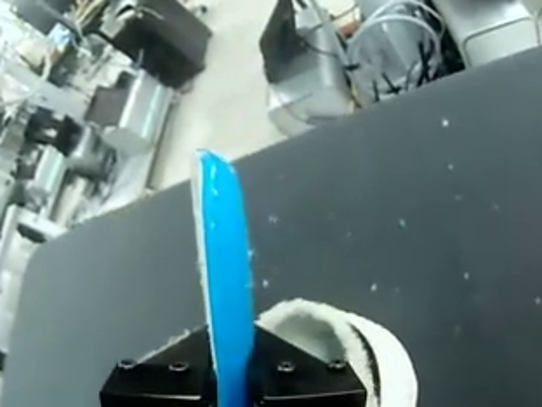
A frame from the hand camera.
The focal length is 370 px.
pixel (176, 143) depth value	188 cm
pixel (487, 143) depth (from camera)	17 cm
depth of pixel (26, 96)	169 cm
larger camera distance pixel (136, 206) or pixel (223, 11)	pixel (223, 11)
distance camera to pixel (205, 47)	216 cm
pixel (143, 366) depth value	8 cm
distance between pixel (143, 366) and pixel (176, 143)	189 cm
